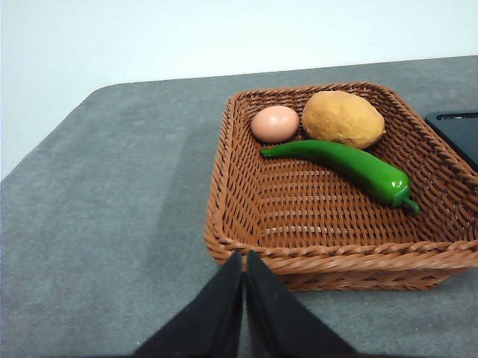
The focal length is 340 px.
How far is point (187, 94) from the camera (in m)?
0.619
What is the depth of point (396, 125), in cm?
35.0
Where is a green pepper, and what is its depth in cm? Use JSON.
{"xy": [351, 166], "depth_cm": 31.7}
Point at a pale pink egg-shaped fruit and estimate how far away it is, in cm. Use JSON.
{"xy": [274, 124], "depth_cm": 39.2}
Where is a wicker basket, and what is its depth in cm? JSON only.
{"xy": [246, 187], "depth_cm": 31.1}
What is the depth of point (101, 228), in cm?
31.9
